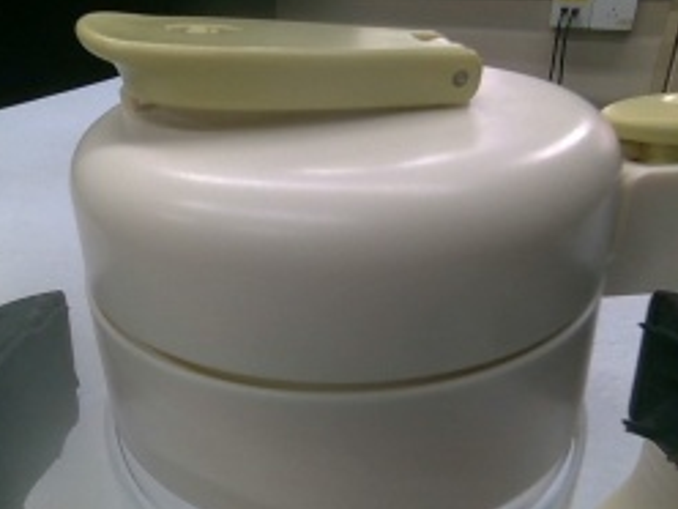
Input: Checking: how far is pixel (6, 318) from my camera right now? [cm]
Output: Approximately 7.6 centimetres
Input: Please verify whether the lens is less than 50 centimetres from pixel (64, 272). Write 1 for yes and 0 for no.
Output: 1
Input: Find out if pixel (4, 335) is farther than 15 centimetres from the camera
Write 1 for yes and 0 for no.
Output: 0
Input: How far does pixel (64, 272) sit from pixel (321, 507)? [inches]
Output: Approximately 9.7 inches
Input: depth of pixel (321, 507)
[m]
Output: Approximately 0.074 metres
